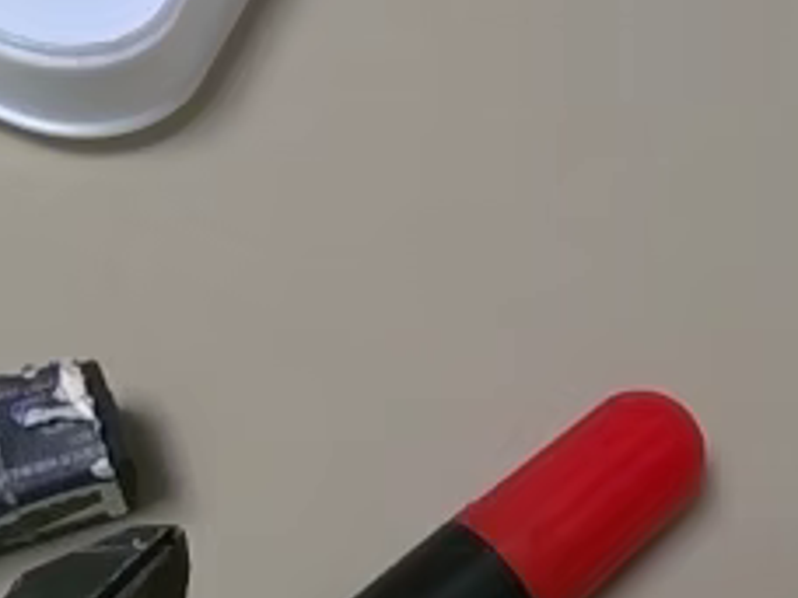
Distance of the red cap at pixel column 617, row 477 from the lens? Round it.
7 inches.
